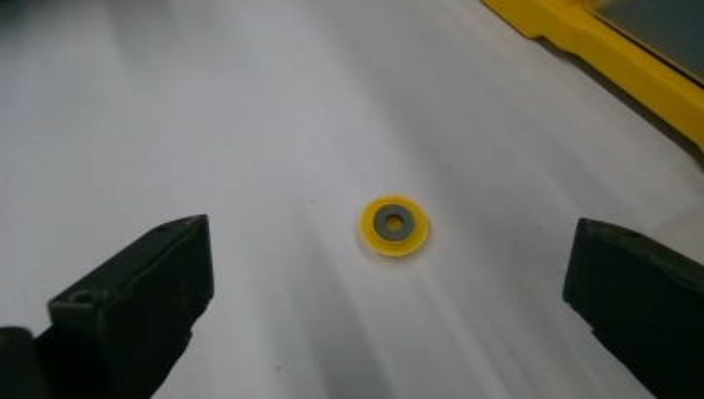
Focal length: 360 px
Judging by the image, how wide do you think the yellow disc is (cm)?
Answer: 2.9 centimetres
